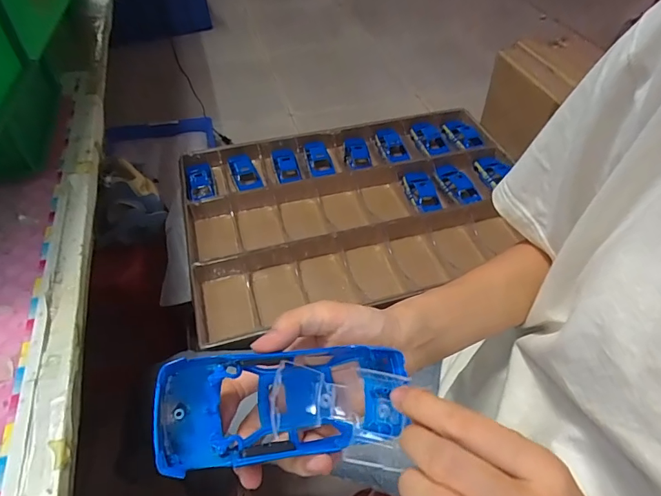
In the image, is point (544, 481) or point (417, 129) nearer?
point (544, 481)

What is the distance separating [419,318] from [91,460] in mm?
910

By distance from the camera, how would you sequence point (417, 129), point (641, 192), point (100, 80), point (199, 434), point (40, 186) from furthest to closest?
point (417, 129) > point (100, 80) > point (40, 186) > point (641, 192) > point (199, 434)

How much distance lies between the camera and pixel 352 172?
2.674 ft

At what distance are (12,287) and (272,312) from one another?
381mm

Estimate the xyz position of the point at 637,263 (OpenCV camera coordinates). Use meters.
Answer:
(0.161, 0.008, 0.223)

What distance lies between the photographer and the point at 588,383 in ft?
0.847

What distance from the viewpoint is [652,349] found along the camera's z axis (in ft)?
0.698

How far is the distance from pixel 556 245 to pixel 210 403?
28.3 cm

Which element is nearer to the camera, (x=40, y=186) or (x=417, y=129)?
(x=40, y=186)

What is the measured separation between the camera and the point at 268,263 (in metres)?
0.719

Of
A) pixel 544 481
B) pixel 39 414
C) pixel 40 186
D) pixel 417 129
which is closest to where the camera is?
pixel 544 481

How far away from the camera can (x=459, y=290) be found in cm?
31.9

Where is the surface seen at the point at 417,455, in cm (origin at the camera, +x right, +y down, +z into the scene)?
(3.5, 8.4, 17.2)

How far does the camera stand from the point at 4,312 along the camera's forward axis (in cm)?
32.0

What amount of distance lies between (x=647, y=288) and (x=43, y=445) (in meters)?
0.356

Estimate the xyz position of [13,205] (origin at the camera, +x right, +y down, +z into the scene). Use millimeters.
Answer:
(-293, -40, 393)

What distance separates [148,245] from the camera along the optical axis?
77.5 centimetres

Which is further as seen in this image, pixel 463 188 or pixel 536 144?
pixel 463 188

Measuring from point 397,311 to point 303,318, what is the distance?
69mm

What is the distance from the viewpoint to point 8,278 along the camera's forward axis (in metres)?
0.345

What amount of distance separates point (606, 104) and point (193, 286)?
57.2 centimetres

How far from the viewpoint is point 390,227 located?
74.5 cm
